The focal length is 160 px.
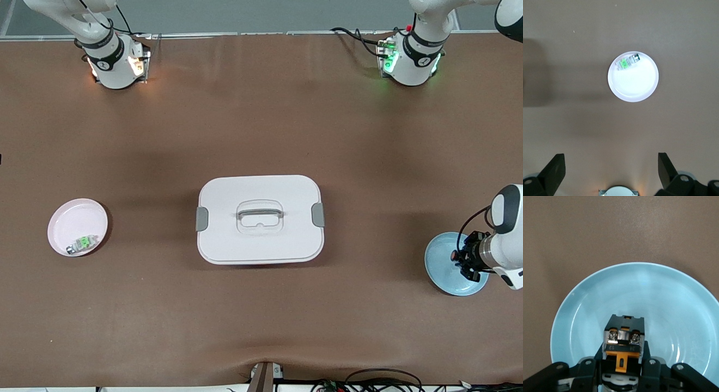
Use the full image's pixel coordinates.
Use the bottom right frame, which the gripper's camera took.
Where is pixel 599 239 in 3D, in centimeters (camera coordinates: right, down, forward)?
(-2.2, -5.8, 17.0)

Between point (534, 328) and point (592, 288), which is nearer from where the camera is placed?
point (592, 288)

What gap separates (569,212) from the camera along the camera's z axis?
172mm

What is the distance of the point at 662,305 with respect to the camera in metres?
0.164

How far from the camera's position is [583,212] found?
169mm

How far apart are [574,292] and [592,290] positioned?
0.059 feet

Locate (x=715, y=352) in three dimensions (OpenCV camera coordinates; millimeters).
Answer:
(99, 61, 155)

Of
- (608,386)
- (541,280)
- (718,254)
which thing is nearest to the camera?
(608,386)

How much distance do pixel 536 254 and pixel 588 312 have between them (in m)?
0.086

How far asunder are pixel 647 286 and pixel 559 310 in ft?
0.304

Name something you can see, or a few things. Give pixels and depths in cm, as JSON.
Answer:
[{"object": "orange switch", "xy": [624, 339], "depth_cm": 11.5}, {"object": "blue plate", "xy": [678, 298], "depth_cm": 15.9}]

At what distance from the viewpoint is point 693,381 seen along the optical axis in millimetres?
90

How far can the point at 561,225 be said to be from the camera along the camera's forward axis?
0.574ft

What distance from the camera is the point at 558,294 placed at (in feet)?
0.610

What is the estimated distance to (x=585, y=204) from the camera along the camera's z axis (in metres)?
0.168

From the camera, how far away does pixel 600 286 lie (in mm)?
168

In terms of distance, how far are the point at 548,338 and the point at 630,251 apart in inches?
5.49

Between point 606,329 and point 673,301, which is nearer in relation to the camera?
point 606,329
